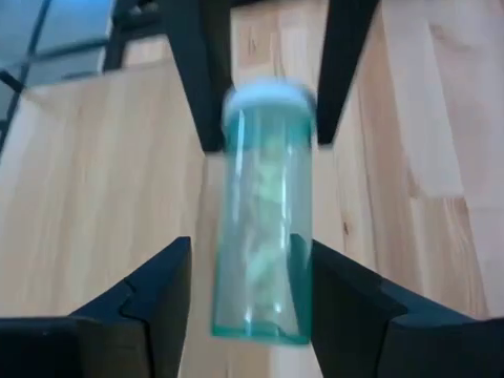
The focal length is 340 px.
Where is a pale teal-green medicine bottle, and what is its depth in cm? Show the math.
Position in the image: (263, 266)
Edges: (260, 341), (272, 79)
Size in the image = √((272 - 260)² + (341 - 79)²) = 262 px
Actual size ≈ 6.5 cm
Distance = focal length × actual size / size in the image = 340 × 6.5 / 262 = 8.4 cm
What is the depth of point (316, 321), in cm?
8.5
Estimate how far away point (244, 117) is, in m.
0.093
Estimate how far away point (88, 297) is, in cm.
22.3
